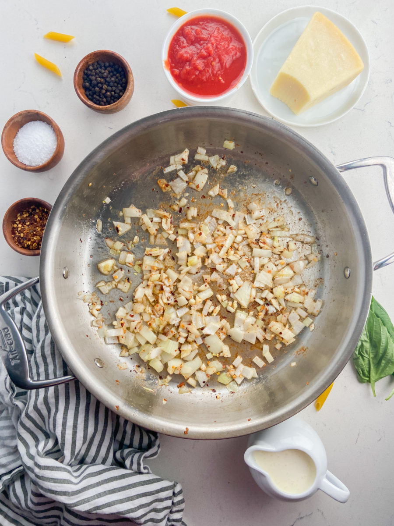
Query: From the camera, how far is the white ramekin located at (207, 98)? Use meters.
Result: 0.485
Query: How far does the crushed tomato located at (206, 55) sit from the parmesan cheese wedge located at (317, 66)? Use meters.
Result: 0.114
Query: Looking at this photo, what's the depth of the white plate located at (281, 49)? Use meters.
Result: 0.518
